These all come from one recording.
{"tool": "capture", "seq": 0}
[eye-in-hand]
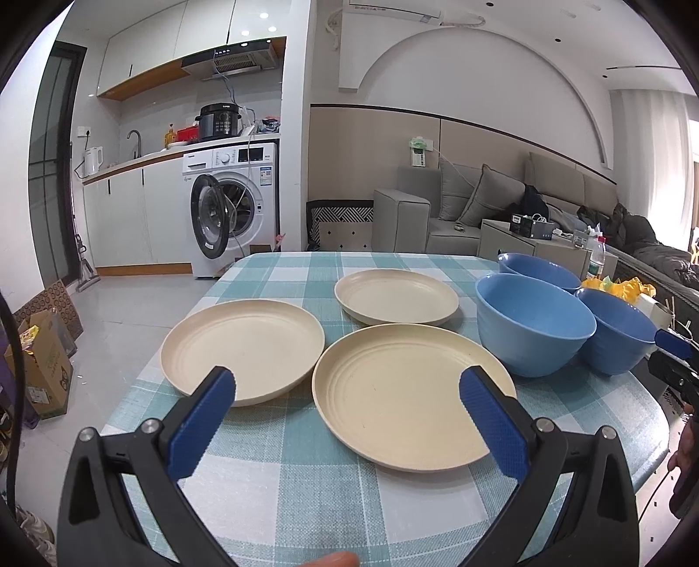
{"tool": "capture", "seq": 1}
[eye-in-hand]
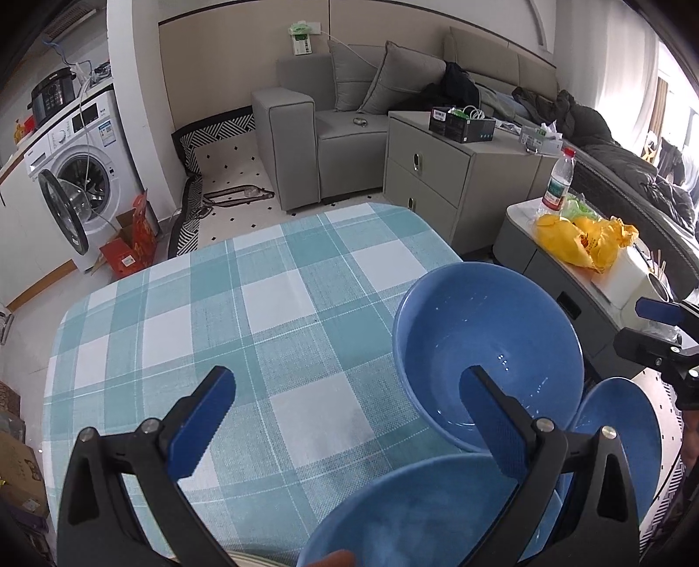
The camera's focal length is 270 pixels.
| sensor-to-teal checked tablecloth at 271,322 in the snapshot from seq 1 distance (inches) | 11 |
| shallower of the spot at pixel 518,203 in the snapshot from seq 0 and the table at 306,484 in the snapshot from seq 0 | table at 306,484 in the snapshot from seq 0 |
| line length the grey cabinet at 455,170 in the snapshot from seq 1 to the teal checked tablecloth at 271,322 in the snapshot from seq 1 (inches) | 25 |
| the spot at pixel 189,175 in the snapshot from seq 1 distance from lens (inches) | 56 |
